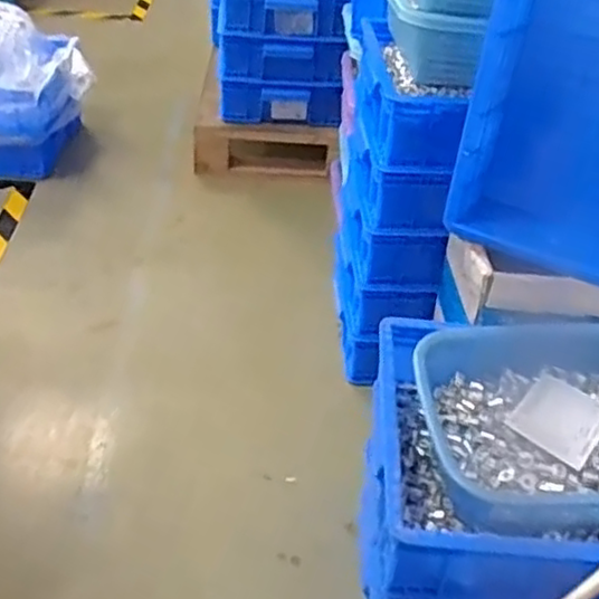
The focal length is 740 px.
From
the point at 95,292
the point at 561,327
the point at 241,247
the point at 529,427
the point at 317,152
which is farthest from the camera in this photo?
the point at 317,152

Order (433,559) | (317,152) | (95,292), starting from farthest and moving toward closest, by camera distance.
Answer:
1. (317,152)
2. (95,292)
3. (433,559)

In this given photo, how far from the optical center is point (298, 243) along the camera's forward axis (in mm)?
1575

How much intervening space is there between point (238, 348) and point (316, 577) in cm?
50.6

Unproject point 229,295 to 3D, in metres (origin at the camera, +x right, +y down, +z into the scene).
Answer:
(-0.135, -0.009, 1.457)

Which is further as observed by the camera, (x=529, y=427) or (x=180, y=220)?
(x=180, y=220)

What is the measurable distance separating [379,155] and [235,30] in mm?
708

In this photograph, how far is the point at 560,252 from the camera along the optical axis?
94.9cm

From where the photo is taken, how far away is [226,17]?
157.0 cm

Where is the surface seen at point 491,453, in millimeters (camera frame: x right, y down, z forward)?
(209, 167, 816)

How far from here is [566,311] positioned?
965mm

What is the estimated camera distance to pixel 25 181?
5.441 feet

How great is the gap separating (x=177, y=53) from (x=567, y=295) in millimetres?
1655

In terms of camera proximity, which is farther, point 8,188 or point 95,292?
point 8,188

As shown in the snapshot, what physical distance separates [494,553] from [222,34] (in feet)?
4.079

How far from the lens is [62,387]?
50.41 inches

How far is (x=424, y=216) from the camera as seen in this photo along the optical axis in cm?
104.8

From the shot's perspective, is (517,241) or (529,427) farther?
(517,241)

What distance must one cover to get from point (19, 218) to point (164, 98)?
0.678m

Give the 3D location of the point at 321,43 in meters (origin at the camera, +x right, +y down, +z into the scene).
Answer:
(0.047, -0.564, 1.601)

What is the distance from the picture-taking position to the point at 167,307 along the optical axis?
1.405 meters

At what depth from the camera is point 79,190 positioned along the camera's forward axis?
5.145 feet

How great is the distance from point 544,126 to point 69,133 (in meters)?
1.257
